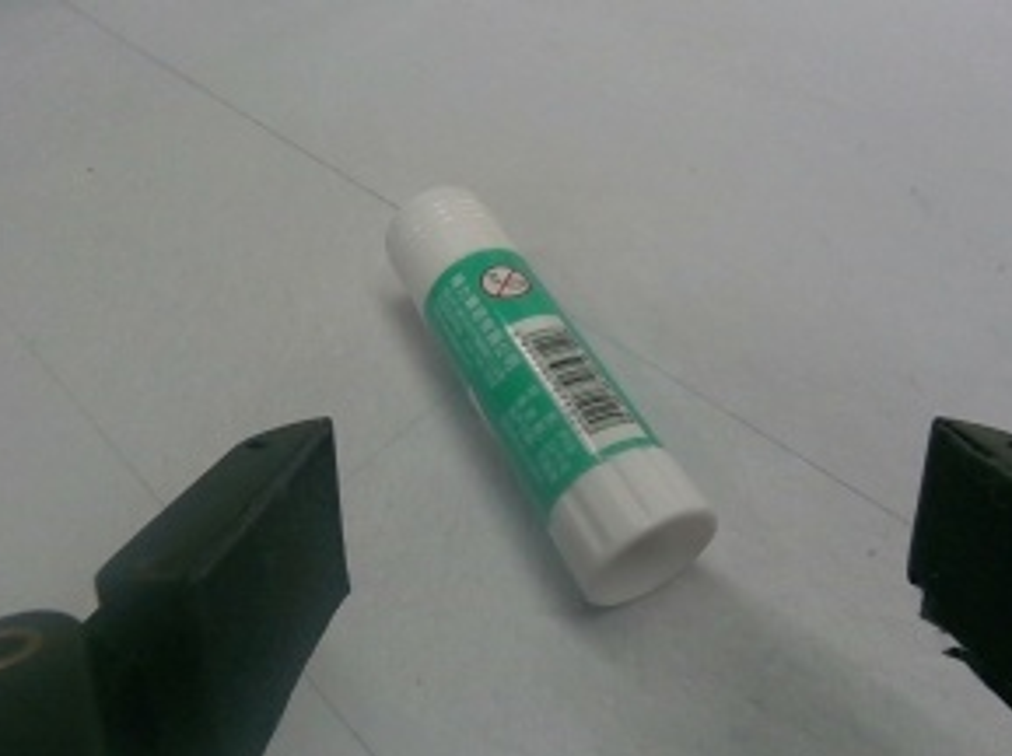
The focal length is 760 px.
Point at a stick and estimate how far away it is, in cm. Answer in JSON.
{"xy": [548, 390], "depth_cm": 13.3}
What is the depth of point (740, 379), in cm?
16.3
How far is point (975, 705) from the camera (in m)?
0.121
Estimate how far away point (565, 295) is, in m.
0.183
